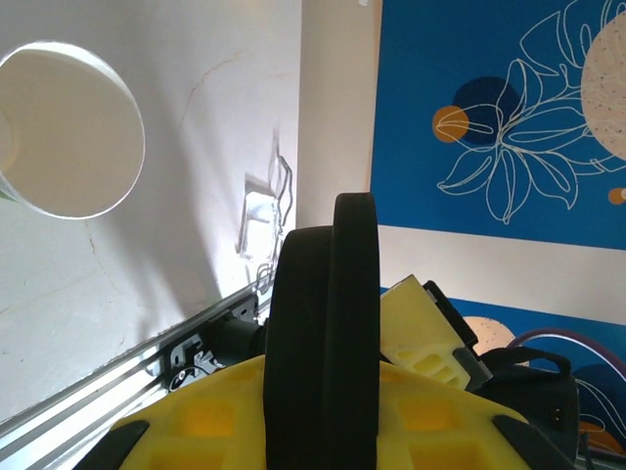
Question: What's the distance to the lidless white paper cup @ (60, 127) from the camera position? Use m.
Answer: Estimated at 0.243 m.

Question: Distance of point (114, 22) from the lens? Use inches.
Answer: I'd say 12.9 in.

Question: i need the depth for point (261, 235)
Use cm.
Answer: The depth is 61.5 cm.

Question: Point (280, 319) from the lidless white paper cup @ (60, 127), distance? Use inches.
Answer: 9.5 in or so.

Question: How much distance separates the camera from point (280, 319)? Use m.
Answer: It's about 0.080 m away.

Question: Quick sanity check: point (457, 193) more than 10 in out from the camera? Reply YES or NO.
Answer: YES

